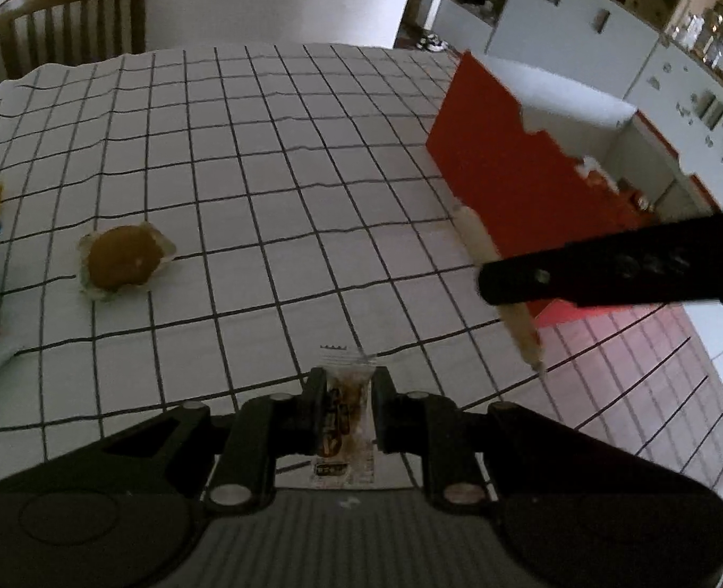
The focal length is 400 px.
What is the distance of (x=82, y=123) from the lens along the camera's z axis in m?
0.284

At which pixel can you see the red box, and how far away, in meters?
[507,168], 0.268 meters

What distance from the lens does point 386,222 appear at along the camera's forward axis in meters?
0.297

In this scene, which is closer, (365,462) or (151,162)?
(365,462)

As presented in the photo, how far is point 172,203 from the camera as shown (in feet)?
0.850

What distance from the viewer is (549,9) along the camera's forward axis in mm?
1634

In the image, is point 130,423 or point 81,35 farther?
point 81,35

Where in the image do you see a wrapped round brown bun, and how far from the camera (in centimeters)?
[121,258], 20.0 centimeters

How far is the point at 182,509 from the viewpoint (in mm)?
53

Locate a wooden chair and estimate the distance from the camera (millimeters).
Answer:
(71,19), 616 millimeters

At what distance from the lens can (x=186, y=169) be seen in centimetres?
28.0

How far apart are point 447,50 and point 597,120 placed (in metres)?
2.486

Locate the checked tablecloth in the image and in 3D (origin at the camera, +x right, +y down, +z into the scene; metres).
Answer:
[257,184], at (-0.079, -0.084, 0.289)

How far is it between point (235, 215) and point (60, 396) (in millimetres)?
170

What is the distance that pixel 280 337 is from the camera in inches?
8.91

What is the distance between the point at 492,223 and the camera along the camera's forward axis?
29.5cm

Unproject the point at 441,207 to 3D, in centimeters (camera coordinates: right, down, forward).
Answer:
(6.7, -7.2, 32.3)

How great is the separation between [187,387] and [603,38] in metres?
2.254

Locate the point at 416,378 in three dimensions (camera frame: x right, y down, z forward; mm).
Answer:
(33, 50, 232)

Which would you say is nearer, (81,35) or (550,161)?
(550,161)

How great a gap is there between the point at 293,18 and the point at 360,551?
1248 mm

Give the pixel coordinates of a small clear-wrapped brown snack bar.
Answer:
(345, 418)
